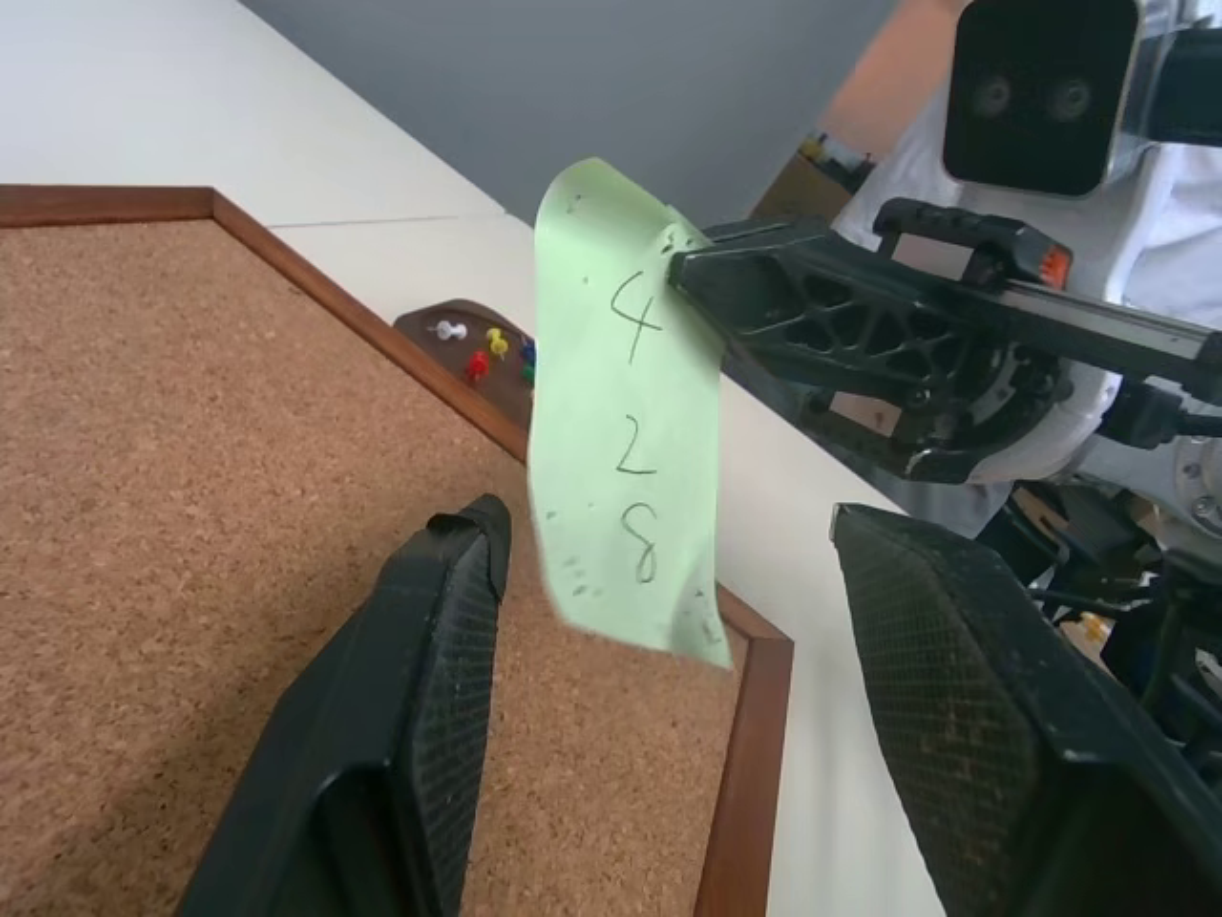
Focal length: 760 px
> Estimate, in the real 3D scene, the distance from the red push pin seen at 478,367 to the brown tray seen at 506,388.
Approx. 1.6 centimeters
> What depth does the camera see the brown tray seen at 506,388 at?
Approx. 31.9 centimeters
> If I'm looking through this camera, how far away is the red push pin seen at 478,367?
Approx. 31.1 centimeters
